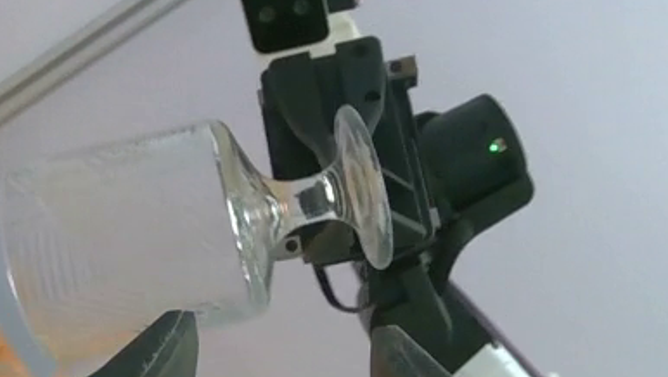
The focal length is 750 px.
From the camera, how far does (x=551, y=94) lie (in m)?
0.810

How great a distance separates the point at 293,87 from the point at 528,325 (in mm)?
552

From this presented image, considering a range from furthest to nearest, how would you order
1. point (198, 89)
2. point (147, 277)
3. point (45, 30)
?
point (198, 89)
point (45, 30)
point (147, 277)

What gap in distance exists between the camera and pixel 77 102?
79.2 centimetres

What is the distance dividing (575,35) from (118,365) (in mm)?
777

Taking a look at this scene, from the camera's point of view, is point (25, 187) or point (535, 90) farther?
point (535, 90)

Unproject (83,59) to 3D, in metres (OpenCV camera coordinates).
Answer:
(-0.263, -0.135, 0.777)

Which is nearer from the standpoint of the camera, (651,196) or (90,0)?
(90,0)

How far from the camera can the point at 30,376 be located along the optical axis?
0.718m

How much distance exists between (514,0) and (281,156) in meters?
0.529

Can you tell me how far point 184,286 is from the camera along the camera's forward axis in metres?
0.219

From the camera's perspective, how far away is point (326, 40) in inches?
15.39

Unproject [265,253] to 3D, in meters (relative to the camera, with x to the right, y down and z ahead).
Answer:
(-0.021, 0.020, 0.228)

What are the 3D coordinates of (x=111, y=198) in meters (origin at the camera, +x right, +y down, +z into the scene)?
(-0.066, 0.003, 0.218)

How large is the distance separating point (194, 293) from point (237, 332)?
0.600m

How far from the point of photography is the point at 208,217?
219mm

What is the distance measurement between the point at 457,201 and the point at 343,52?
0.388 ft

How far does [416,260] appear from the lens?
1.364ft

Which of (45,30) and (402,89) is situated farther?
(45,30)

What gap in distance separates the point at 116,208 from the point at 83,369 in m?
0.054

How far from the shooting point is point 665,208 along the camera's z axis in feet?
2.672

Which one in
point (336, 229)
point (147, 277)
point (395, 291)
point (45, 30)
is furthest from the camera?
point (45, 30)

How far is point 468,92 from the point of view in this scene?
805mm
